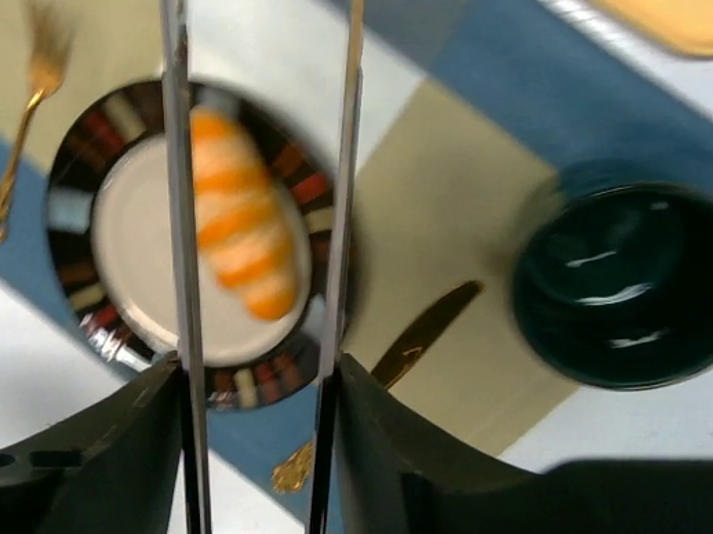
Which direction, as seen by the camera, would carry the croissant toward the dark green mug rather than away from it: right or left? right
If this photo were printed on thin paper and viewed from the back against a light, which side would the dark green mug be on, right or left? left
